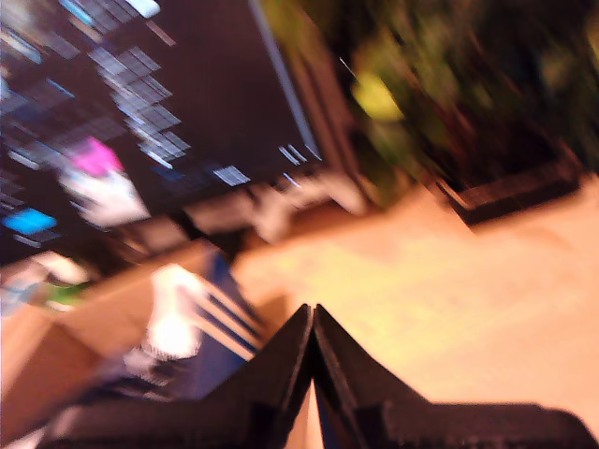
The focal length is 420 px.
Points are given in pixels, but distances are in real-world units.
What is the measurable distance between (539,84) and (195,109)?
355 mm

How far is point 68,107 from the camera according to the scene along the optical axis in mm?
508

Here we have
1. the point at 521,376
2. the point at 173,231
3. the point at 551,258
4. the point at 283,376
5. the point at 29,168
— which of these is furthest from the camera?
the point at 173,231

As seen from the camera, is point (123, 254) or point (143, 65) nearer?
point (143, 65)

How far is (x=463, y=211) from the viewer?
0.46 metres

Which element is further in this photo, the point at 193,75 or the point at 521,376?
the point at 193,75

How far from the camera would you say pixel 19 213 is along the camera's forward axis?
1.958ft

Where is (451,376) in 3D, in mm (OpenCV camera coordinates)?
(112, 116, 326)

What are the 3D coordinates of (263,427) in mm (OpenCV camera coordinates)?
(-6, 30, 62)

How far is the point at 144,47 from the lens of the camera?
459 mm

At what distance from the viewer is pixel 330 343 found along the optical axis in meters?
0.10

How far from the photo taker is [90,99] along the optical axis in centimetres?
49.8

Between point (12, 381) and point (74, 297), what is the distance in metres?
0.35

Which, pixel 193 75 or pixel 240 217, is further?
pixel 240 217

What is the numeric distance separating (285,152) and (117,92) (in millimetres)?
205

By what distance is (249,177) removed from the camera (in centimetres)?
50.0

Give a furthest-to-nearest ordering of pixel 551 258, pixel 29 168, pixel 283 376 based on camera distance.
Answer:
pixel 29 168 → pixel 551 258 → pixel 283 376

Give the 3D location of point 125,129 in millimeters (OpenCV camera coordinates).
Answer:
(-212, -112, 506)

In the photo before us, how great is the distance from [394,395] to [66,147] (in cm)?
56.6

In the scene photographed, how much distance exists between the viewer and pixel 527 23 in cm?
37.4

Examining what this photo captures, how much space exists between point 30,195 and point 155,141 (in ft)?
0.71

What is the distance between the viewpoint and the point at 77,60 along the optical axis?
18.91 inches

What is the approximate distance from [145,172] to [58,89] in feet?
0.44
